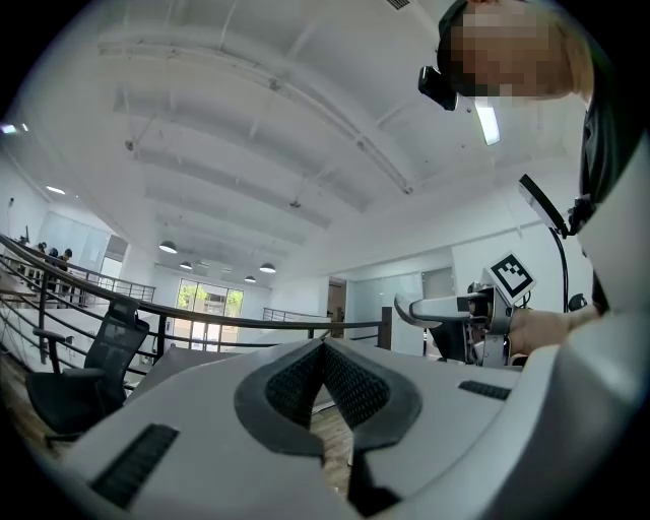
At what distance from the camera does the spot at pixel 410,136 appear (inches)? 71.1 in.
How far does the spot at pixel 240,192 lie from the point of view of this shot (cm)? 339.8 cm.
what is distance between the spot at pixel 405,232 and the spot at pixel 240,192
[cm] 396.9 cm.
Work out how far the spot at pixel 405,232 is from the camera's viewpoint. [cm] 282.8 cm.
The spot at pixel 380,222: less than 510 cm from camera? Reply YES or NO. YES.
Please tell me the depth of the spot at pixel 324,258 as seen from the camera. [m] 4.704 m.
